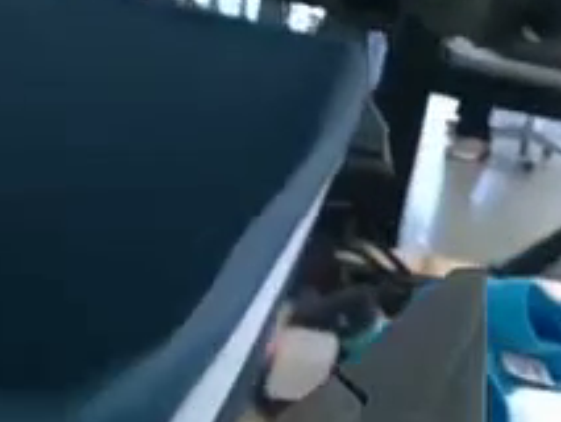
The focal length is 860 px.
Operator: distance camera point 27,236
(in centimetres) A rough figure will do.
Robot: ~49 centimetres.
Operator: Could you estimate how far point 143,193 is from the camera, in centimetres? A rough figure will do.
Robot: ~47 centimetres.
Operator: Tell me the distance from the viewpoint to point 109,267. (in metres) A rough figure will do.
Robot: ~0.48 metres.
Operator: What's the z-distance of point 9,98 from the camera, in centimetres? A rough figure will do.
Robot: ~47 centimetres.
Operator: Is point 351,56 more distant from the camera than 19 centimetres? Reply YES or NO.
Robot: YES.
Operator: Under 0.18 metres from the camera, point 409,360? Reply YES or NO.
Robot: YES.
